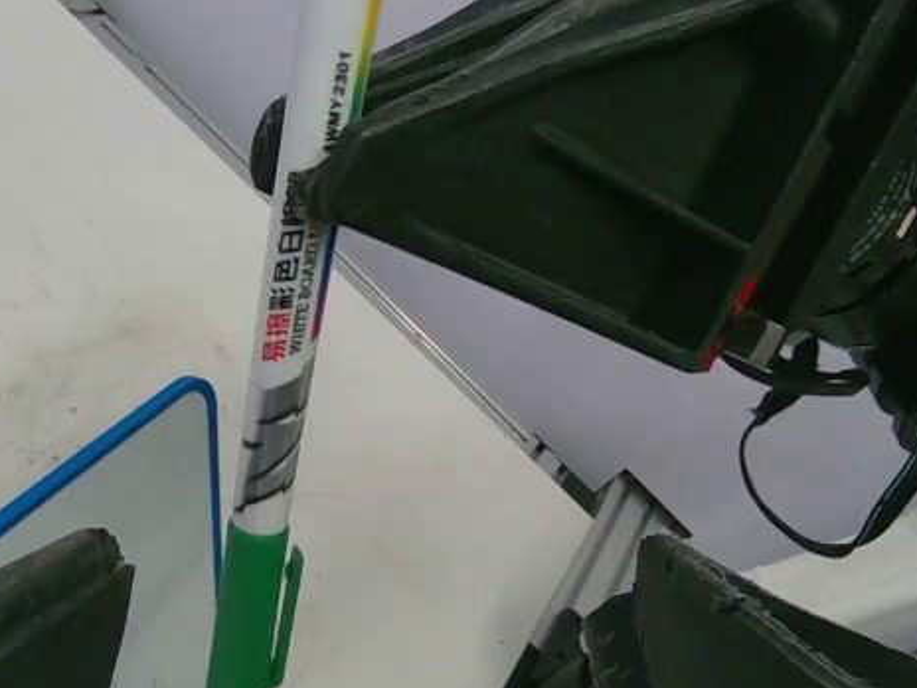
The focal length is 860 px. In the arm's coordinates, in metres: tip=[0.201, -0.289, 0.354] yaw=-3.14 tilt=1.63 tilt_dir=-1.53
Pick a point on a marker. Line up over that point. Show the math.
Marker: at (277, 568)
Where the gripper would land: below the image
Error right in the image ~ -0.014 m
Error up in the image ~ -0.004 m
Image right, in the arm's axes = (cos(yaw), sin(yaw)) = (cos(-3.14), sin(-3.14)) = (-1.000, -0.002)
Image up, in the arm's axes = (-sin(yaw), cos(yaw)) = (0.002, -1.000)
Move = error right * image right + error up * image up = -0.014 * (-1.000, -0.002) + (-0.004) * (0.002, -1.000) = (0.014, 0.004) m
Target = tip + move = (0.201, -0.289) + (0.014, 0.004) = (0.215, -0.285) m
Distance to move = sqrt(0.014**2 + 0.004**2) = 0.015 m
Lined up before the move (within 0.02 m)? 0.015 < 0.02, so yes
